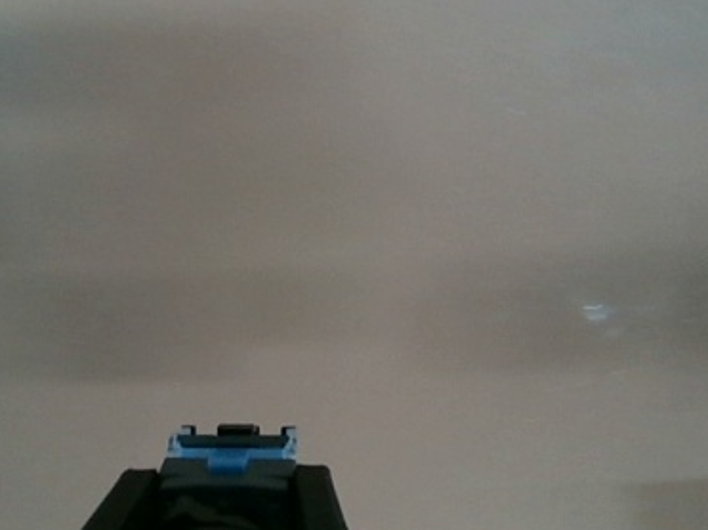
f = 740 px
**Find the distance between the point at column 163, row 513 and the camera. Give it in inches.**
5.5

**Find the distance between the point at column 499, row 262 and the camera. Give it in inches.**
11.5

**Find the distance between the point at column 317, row 399 and the camera. Give it in inches.**
12.3

**Find the distance between the point at column 527, row 338 and the camera. Give it in inches.**
12.1

